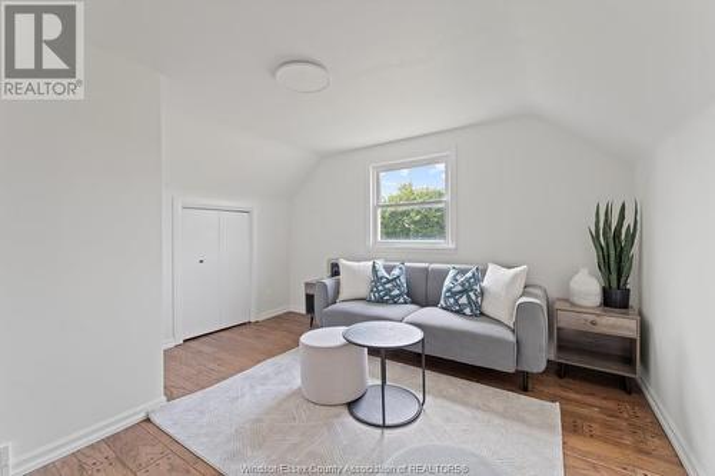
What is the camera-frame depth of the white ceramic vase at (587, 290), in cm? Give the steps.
Edge pixels: (585, 268), (585, 307)
True size across the view ≈ 31.7 cm
Size in the image = 307 - 268 = 39 px
Focal length ≈ 310 px
Distance from the camera = focal length · true size / size in the image = 310 · 31.7 / 39 = 252.0 cm
